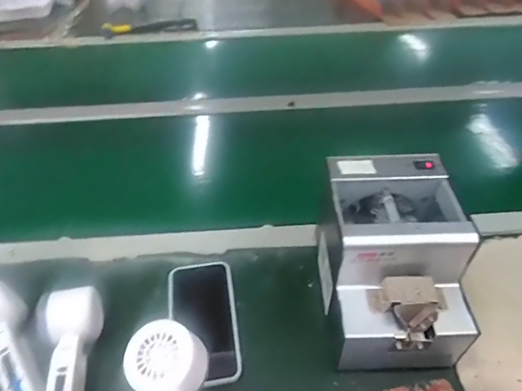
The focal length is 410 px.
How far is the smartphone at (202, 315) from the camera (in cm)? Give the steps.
Edge pixels: (196, 264), (211, 386)
True size across the line of sight ≈ 13.8 cm
Size in the image = sqrt((211 - 196)^2 + (386 - 264)^2) = 123 px
Distance from the camera = focal length * true size / size in the image = 410 * 13.8 / 123 = 46.0 cm
